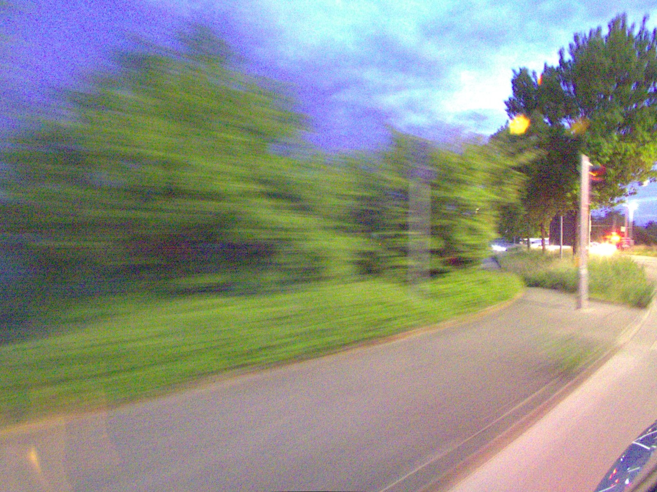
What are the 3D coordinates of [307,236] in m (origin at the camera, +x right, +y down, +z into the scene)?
(-0.34, -0.15, 6.51)

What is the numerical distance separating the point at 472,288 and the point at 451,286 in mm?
477

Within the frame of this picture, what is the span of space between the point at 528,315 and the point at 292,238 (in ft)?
16.1

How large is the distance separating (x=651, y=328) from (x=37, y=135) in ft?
32.8

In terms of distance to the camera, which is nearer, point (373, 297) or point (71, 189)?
point (71, 189)

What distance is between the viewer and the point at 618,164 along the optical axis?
17173mm

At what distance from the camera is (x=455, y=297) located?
7590 millimetres

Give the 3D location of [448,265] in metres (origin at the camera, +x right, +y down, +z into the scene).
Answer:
(2.69, 0.42, 9.23)

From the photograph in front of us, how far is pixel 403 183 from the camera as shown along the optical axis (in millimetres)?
7297

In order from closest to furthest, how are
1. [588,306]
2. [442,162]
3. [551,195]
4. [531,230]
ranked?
1. [442,162]
2. [588,306]
3. [551,195]
4. [531,230]

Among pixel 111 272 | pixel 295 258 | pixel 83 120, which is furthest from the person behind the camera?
pixel 111 272

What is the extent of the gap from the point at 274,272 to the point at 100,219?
2.36 meters

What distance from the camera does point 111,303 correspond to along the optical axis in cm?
445

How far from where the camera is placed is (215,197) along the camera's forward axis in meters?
4.71

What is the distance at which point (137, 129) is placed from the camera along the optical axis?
4.32m

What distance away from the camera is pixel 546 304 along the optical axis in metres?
9.48

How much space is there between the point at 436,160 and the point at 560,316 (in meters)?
3.70

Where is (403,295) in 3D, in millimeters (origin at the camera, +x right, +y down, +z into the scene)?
(1196, 766, 6546)

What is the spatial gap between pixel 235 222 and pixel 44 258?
3518 millimetres

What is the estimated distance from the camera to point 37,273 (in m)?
6.28

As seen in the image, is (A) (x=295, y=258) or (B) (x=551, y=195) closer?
(A) (x=295, y=258)

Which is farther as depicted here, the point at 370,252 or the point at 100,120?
the point at 370,252

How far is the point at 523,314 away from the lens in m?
7.91
